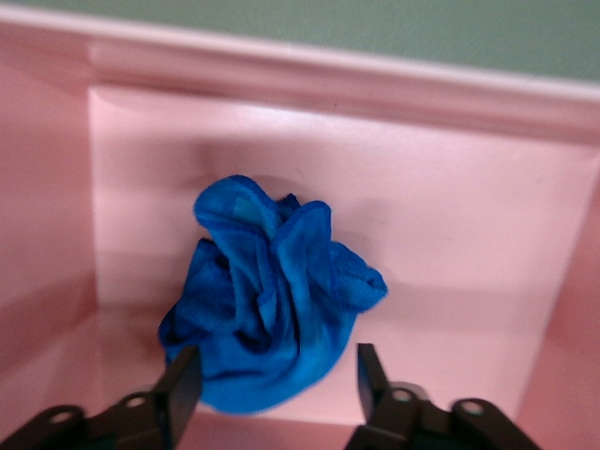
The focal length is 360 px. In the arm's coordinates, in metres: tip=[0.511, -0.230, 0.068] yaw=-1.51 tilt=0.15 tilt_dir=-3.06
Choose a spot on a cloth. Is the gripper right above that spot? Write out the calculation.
Cloth: pixel (274, 295)
Spot straight below the gripper: (281, 315)
Error right in the image ≈ -0.003 m
Error up in the image ≈ 0.012 m
Image right, in the arm's axes = (cos(yaw), sin(yaw)) = (cos(-1.51), sin(-1.51)) = (0.061, -0.998)
Image up, in the arm's axes = (-sin(yaw), cos(yaw)) = (0.998, 0.061)
Move = error right × image right + error up × image up = -0.003 × (0.061, -0.998) + 0.012 × (0.998, 0.061) = (0.012, 0.004) m
Target = tip + move = (0.511, -0.230) + (0.012, 0.004) = (0.523, -0.226) m
Length of the move = √(0.012² + 0.004²) = 0.013 m
Lined up (within 0.02 m)? 0.013 < 0.02, so yes
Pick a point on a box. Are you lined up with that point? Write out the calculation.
Box: pixel (455, 173)
Spot straight below the gripper: (281, 315)
Error right in the image ≈ 0.101 m
Error up in the image ≈ 0.074 m
Image right, in the arm's axes = (cos(yaw), sin(yaw)) = (cos(-1.51), sin(-1.51)) = (0.061, -0.998)
Image up, in the arm's axes = (-sin(yaw), cos(yaw)) = (0.998, 0.061)
Move = error right × image right + error up × image up = 0.101 × (0.061, -0.998) + 0.074 × (0.998, 0.061) = (0.080, -0.096) m
Target = tip + move = (0.511, -0.230) + (0.080, -0.096) = (0.591, -0.326) m
Length of the move = √(0.080² + (-0.096)²) = 0.125 m
Lined up (within 0.02 m)? 0.125 ≥ 0.02, so no
